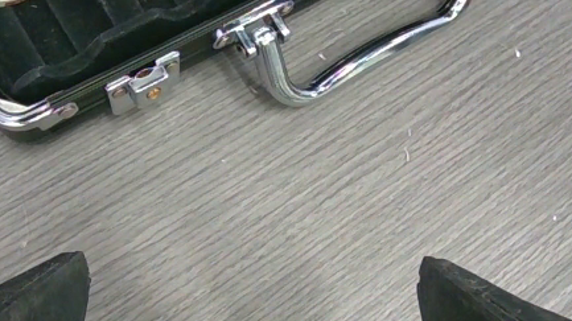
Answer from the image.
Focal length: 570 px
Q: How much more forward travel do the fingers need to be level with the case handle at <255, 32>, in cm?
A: 9.8 cm
